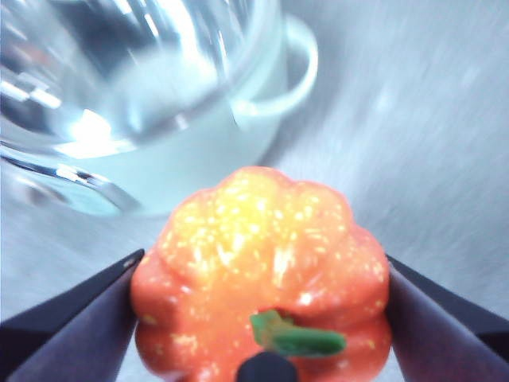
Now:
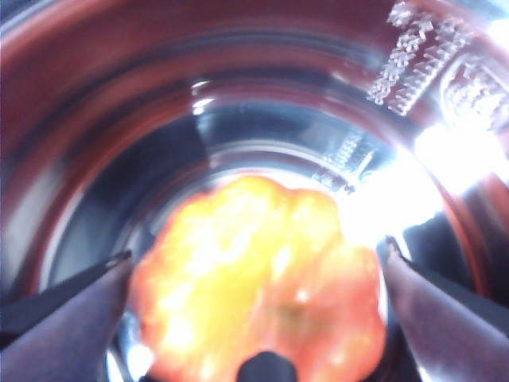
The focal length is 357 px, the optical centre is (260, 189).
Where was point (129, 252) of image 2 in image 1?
on the gripper
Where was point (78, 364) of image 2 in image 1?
on the gripper
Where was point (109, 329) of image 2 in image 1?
on the gripper
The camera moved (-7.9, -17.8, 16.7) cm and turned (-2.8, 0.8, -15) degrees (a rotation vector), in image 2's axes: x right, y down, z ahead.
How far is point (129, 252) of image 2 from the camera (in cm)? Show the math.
Same point in image 1: it moves with the camera, so can't triangulate
Depth by eye ~ 12.5 cm
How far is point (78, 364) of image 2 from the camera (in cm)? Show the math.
Same point in image 1: it moves with the camera, so can't triangulate
Depth by eye ~ 9.4 cm
